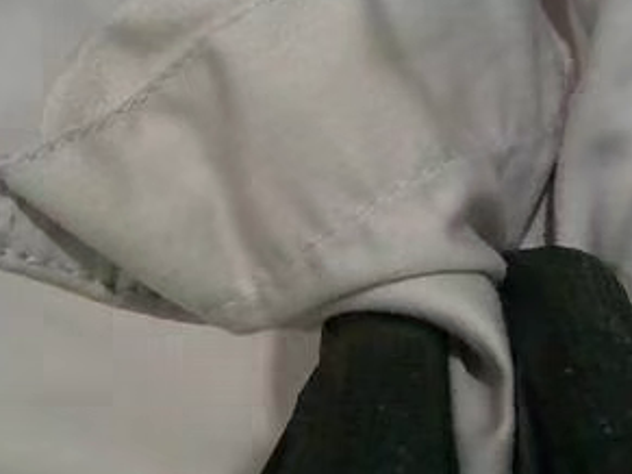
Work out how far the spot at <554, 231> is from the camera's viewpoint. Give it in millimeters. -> The camera is 103 millimeters from the spot at <554, 231>.
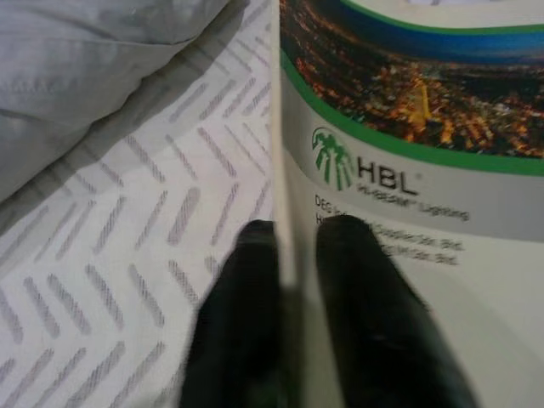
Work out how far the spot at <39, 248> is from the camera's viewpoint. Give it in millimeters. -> The camera is 165 millimeters from the spot at <39, 248>.
